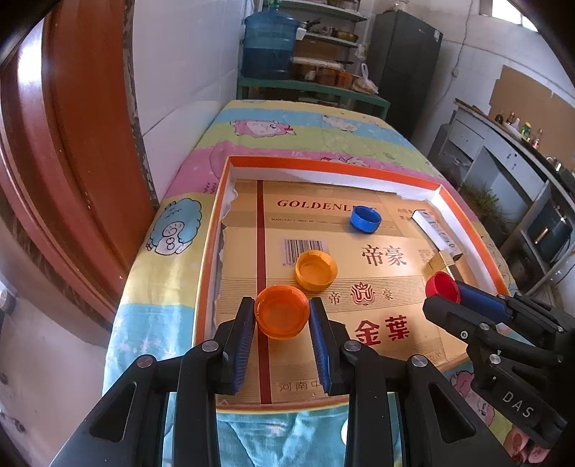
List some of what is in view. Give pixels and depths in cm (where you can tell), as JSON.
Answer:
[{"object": "orange bottle cap", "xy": [282, 311], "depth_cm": 12.1}, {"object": "orange-rimmed tray", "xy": [331, 166], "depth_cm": 24.0}, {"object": "brown door", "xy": [71, 143]}, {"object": "blue cap", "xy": [366, 219], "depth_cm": 21.3}, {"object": "yellow cap", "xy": [316, 269], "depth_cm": 16.2}]

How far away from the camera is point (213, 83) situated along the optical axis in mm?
394

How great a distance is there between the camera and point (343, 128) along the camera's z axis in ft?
1.439

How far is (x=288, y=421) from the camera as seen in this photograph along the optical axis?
4.05 inches

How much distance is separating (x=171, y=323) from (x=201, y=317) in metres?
0.038

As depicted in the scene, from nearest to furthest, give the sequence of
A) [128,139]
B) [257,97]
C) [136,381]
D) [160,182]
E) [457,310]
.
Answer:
[136,381]
[457,310]
[128,139]
[160,182]
[257,97]

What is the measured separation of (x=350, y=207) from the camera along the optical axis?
23.5 cm

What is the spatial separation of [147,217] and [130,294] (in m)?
0.087

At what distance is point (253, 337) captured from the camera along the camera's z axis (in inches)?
5.30

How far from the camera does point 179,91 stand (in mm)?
220

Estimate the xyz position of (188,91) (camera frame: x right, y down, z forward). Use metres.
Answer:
(-0.143, -0.235, 0.253)

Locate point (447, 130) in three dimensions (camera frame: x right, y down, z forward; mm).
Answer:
(1258, -888, 1176)

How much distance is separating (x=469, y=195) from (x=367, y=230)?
139.8 centimetres

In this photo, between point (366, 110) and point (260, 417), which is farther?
point (366, 110)

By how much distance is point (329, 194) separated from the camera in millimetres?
245

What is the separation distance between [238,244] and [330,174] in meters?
0.144

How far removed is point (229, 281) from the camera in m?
0.154

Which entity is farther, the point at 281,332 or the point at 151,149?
the point at 151,149
